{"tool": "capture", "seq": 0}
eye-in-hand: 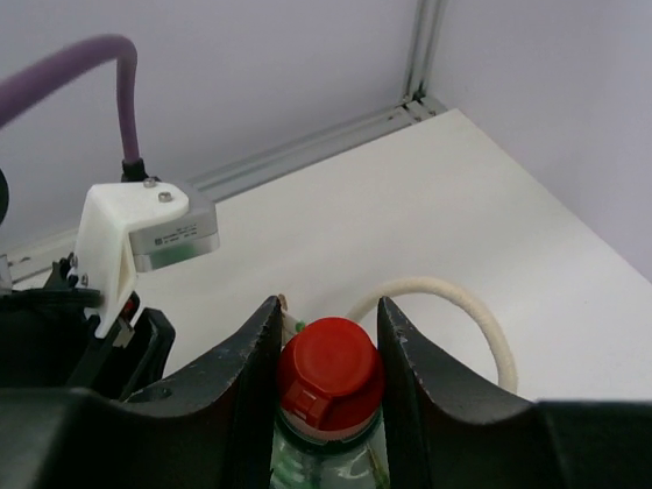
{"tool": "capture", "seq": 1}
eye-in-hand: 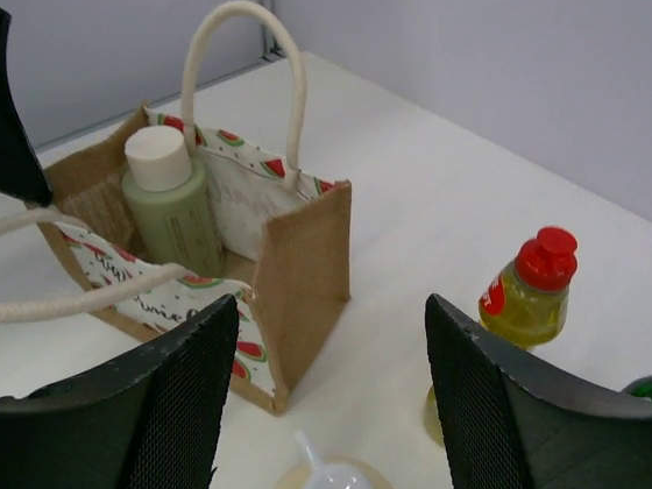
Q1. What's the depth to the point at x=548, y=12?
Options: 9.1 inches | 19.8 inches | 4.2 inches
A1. 19.8 inches

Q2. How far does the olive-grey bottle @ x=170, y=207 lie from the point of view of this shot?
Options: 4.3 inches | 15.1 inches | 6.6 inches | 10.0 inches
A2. 15.1 inches

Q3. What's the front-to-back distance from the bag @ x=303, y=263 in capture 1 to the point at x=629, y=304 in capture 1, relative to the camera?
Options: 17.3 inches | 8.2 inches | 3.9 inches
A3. 3.9 inches

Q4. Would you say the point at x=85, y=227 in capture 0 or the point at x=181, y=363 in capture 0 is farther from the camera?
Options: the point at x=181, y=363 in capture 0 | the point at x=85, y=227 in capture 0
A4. the point at x=181, y=363 in capture 0

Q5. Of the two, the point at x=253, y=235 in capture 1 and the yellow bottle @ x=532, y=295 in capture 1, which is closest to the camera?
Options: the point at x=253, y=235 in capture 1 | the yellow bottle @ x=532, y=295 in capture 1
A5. the yellow bottle @ x=532, y=295 in capture 1

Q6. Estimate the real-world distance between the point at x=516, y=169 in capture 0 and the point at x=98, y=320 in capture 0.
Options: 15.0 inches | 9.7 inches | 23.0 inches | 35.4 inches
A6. 23.0 inches

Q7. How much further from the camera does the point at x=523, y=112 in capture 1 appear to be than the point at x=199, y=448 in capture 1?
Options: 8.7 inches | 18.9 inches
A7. 18.9 inches

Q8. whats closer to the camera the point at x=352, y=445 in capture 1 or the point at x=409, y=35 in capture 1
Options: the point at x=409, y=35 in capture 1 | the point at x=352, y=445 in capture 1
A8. the point at x=352, y=445 in capture 1

